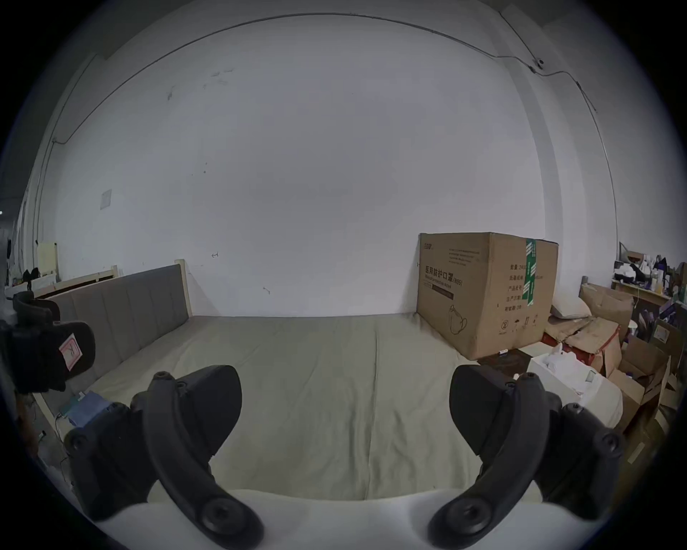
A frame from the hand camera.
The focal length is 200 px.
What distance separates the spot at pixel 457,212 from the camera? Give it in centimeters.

It's 115.8 centimeters away.

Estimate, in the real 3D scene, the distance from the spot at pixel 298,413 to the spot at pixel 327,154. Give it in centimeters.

It comes to 123.3 centimeters.

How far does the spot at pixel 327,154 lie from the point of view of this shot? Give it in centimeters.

Maybe 105.6 centimeters.

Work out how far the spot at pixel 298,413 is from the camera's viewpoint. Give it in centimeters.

The spot at pixel 298,413 sits about 45.6 centimeters away.

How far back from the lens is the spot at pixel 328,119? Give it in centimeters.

Maybe 100.9 centimeters.

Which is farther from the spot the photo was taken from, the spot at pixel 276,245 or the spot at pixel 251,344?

The spot at pixel 276,245 is further away.

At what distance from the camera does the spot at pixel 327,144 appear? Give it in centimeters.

About 104.3 centimeters.

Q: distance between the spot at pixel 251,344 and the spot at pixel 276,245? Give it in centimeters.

The distance is about 57.2 centimeters.

